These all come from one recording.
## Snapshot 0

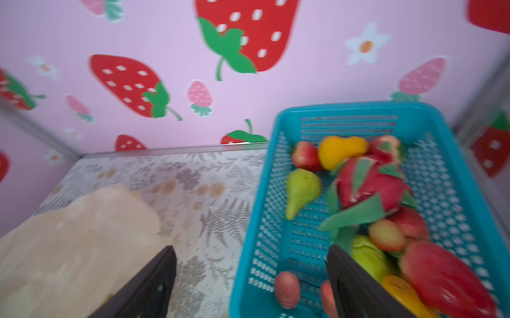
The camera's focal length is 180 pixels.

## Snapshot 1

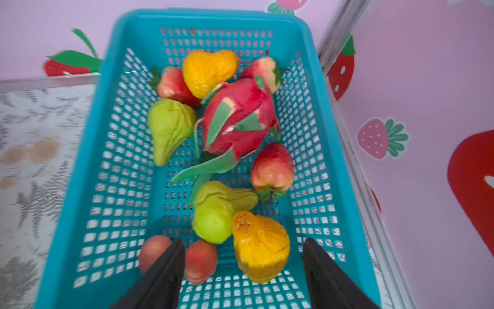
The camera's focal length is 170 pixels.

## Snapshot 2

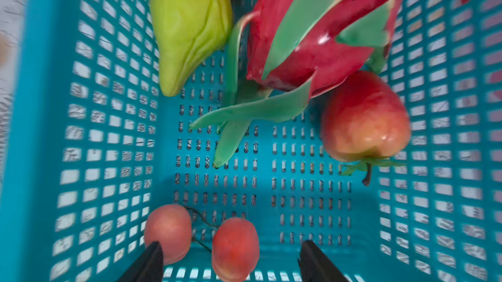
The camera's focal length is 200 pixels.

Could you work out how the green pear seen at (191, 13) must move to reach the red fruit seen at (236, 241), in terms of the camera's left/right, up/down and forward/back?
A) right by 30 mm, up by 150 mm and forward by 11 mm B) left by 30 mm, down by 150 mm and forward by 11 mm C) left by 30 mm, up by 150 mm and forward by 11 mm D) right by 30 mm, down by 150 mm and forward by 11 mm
D
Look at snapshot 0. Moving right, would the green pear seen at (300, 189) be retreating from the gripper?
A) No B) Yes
B
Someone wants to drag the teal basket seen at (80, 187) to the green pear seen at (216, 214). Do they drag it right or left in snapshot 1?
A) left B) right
B
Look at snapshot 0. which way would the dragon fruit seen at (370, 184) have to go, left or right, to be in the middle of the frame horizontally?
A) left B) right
A
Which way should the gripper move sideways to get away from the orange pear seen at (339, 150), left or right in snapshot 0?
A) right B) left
B
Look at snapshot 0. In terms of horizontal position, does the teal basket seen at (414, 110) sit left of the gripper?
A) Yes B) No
B
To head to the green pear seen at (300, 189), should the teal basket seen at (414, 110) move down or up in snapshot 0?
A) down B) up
A
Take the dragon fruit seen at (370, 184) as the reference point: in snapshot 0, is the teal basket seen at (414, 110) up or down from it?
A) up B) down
A
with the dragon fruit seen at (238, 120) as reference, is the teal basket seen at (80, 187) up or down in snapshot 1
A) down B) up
A
